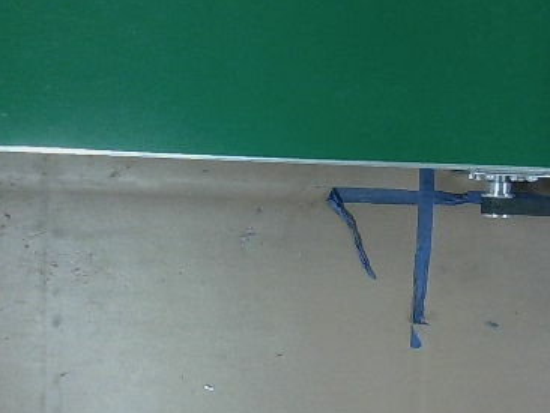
What's the distance from my viewpoint to the point at (471, 217), in cm?
45.8 cm from the camera.
What's farther from the viewpoint: the point at (92, 398) or the point at (514, 48)?
The point at (92, 398) is the farther one.
What depth does the camera see the point at (114, 260) at, in cm?
Somewhere near 47.8 cm.
